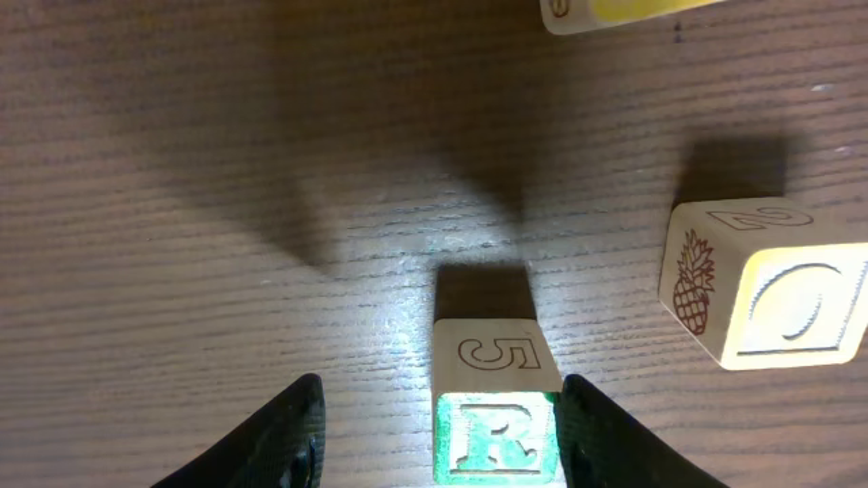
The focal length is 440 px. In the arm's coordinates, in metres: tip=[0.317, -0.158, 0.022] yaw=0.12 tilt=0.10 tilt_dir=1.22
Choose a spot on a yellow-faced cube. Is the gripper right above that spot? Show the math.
Yellow-faced cube: pixel (764, 275)
Where the gripper would land: (431, 377)
Error right in the image ≈ 0.067 m
Error up in the image ≈ 0.028 m
Image right, in the arm's axes = (cos(yaw), sin(yaw)) = (cos(0.12), sin(0.12)) = (0.993, 0.120)
Image up, in the arm's axes = (-sin(yaw), cos(yaw)) = (-0.120, 0.993)
Move = error right · image right + error up · image up = 0.067 · (0.993, 0.120) + 0.028 · (-0.120, 0.993) = (0.063, 0.036) m
Target = tip + move = (0.317, -0.158) + (0.063, 0.036) = (0.380, -0.122) m
Length of the move = √(0.063² + 0.036²) = 0.073 m
Lined up (within 0.02 m)? 0.073 ≥ 0.02, so no
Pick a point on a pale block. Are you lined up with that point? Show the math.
Pale block: pixel (495, 381)
Where the gripper would land: (431, 377)
Error right in the image ≈ 0.015 m
Error up in the image ≈ 0.000 m
Image right, in the arm's axes = (cos(yaw), sin(yaw)) = (cos(0.12), sin(0.12)) = (0.993, 0.120)
Image up, in the arm's axes = (-sin(yaw), cos(yaw)) = (-0.120, 0.993)
Move = error right · image right + error up · image up = 0.015 · (0.993, 0.120) + 0.000 · (-0.120, 0.993) = (0.015, 0.002) m
Target = tip + move = (0.317, -0.158) + (0.015, 0.002) = (0.332, -0.156) m
Length of the move = √(0.015² + 0.002²) = 0.015 m
Lined up (within 0.02 m)? 0.015 < 0.02, so yes
